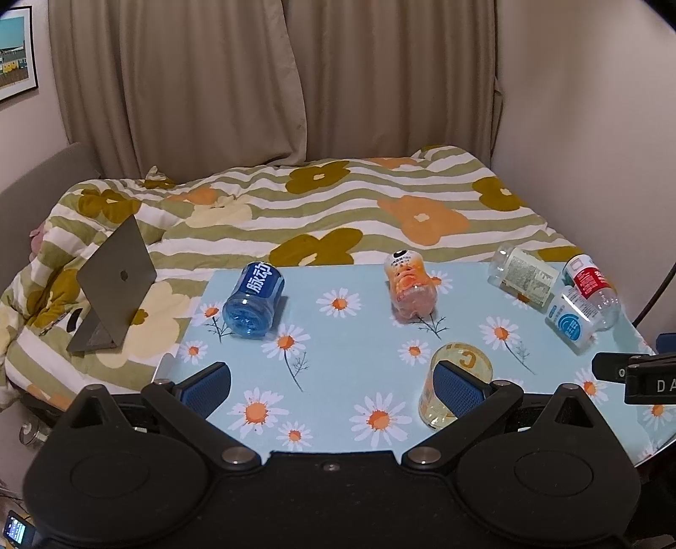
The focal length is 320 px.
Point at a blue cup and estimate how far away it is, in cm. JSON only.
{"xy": [254, 300], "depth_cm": 37.4}
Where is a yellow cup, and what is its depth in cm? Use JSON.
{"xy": [477, 362], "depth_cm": 27.0}
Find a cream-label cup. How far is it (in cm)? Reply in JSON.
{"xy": [521, 276], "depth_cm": 40.5}
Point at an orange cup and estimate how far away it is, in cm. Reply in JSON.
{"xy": [407, 287], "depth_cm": 38.5}
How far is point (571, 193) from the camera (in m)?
0.866
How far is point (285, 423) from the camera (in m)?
0.315
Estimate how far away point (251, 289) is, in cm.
38.6
